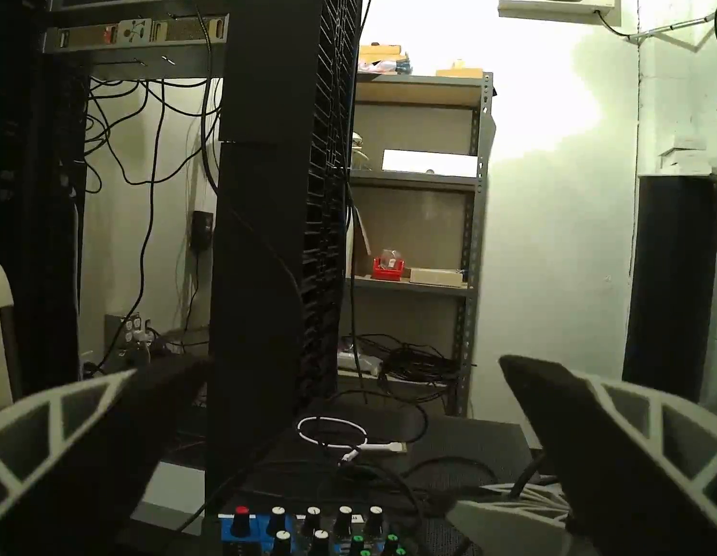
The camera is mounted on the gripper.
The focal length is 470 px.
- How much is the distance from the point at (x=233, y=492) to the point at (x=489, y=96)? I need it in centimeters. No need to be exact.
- 149 cm.
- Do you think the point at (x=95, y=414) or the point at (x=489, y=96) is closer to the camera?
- The point at (x=95, y=414).
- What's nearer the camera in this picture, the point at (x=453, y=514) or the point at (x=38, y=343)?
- The point at (x=453, y=514).
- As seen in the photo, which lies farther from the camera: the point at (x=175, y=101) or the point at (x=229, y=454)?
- The point at (x=175, y=101).
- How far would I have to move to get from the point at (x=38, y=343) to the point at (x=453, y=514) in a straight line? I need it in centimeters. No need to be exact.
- 109 cm.
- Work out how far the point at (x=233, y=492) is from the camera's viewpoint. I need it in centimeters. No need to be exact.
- 48 cm.
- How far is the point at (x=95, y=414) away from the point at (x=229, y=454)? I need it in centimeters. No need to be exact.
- 70 cm.
